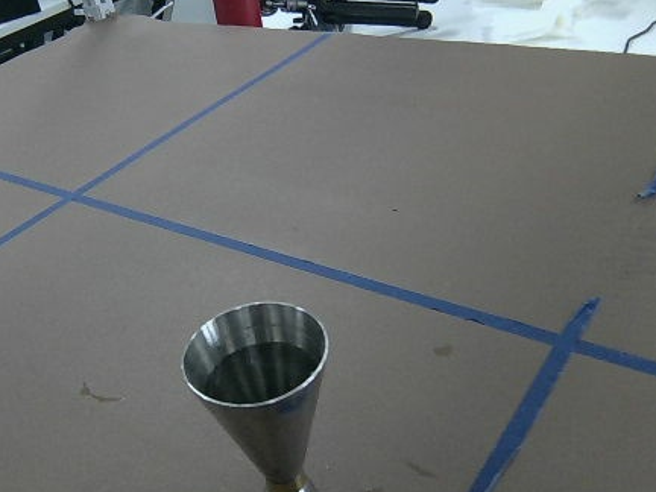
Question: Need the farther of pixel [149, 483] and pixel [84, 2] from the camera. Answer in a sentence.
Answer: Checking pixel [149, 483] against pixel [84, 2], the farther from the camera turns out to be pixel [84, 2].

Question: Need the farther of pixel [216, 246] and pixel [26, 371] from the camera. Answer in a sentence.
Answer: Checking pixel [216, 246] against pixel [26, 371], the farther from the camera turns out to be pixel [216, 246].

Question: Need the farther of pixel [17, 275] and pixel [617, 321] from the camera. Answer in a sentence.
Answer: Checking pixel [17, 275] against pixel [617, 321], the farther from the camera turns out to be pixel [17, 275].

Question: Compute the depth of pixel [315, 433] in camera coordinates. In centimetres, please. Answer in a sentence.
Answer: From where the picture was taken, pixel [315, 433] is about 34.2 cm away.

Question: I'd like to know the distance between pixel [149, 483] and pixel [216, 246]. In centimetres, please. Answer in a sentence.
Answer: Measured in 3D, the distance from pixel [149, 483] to pixel [216, 246] is 19.8 cm.

